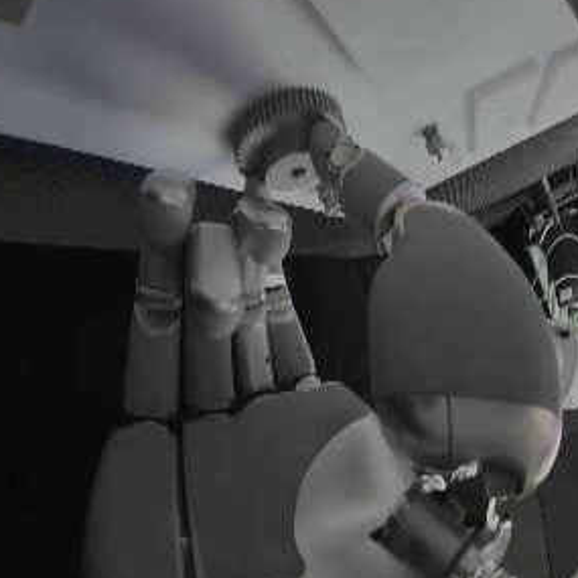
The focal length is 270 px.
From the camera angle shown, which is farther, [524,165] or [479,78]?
[524,165]

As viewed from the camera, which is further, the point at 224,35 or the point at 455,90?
the point at 455,90

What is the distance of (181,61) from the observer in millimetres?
81

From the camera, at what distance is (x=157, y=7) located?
5.9 cm

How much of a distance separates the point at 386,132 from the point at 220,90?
114 mm

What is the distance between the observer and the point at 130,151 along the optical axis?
0.119 meters

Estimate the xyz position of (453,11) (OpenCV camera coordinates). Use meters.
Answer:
(0.058, -0.078, 0.064)

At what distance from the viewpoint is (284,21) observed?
75 millimetres

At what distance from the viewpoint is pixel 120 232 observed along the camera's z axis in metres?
0.209

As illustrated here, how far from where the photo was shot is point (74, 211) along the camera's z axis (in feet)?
0.513

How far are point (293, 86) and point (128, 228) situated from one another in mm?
171

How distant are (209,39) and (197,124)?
44 millimetres

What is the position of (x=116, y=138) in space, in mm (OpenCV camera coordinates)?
(-84, -53, 108)

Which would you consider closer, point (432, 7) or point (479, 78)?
point (432, 7)

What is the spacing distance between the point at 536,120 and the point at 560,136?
15.2 cm

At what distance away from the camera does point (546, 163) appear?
0.340m

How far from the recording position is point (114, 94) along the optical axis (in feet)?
0.278

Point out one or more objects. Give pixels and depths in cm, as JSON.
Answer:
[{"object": "small toothed gear", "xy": [274, 124], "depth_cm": 11.2}]
